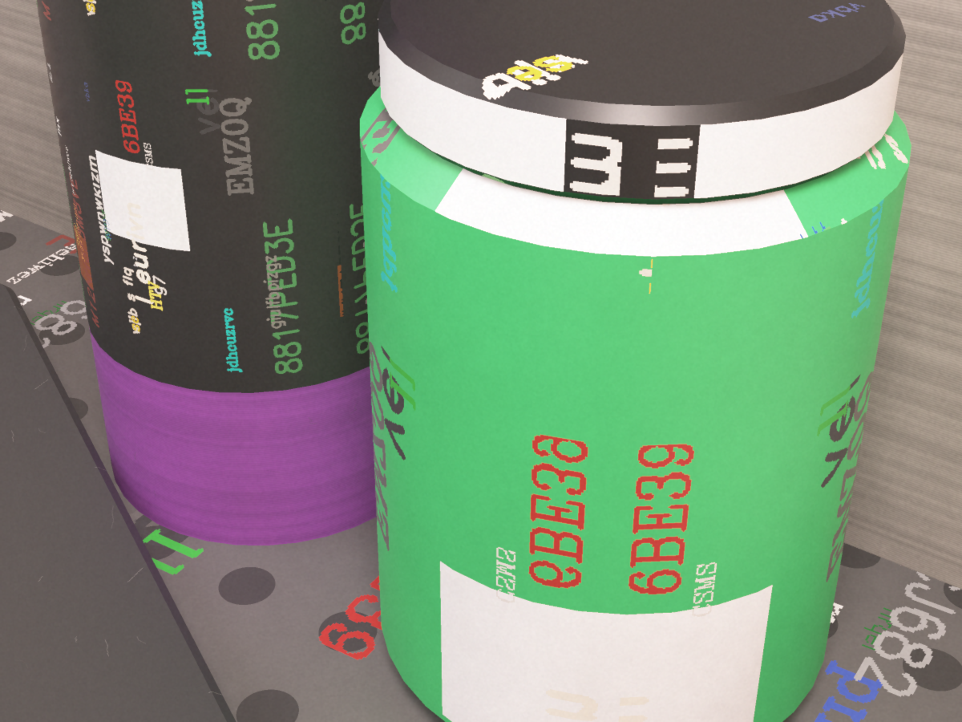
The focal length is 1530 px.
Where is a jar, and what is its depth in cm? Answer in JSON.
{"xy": [623, 344], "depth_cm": 22.1}
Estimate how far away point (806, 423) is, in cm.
23.9
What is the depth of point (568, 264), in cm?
21.6
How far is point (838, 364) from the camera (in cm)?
23.8
